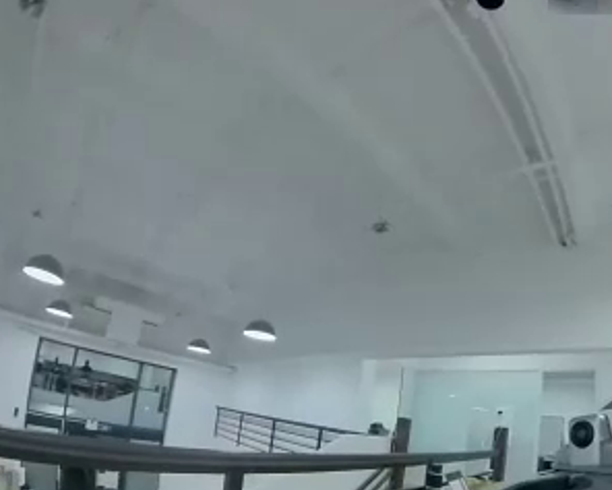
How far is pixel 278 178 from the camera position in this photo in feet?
12.021

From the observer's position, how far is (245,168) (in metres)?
3.631

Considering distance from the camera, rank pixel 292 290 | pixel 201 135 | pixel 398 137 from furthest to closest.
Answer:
pixel 292 290 > pixel 201 135 > pixel 398 137

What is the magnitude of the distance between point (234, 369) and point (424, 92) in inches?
242.99

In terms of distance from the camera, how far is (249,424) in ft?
18.511

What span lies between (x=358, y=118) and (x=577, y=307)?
2.924m

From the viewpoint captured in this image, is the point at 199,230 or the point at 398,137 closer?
the point at 398,137

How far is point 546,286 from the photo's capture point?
9.556 ft

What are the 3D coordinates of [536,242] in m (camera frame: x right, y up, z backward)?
(2.728, 0.210, -3.246)

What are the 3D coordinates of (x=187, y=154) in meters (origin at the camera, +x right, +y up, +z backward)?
(-1.276, 1.014, -3.565)

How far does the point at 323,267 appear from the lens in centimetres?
511.3

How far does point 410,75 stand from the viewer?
2.297 m

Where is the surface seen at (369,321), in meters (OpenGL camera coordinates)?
(0.916, -1.102, -4.476)

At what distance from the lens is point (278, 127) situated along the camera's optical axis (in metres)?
3.068

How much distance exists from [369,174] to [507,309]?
2188mm

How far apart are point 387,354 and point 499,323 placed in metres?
1.646

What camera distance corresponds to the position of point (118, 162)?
12.300 ft

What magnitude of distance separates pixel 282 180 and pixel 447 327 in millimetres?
2637

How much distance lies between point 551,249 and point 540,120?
187.1 cm

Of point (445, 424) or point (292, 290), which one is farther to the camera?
point (292, 290)

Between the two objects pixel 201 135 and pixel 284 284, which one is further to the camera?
pixel 284 284

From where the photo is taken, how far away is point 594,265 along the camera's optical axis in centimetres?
261.9

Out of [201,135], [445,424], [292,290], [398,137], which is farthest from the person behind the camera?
[292,290]
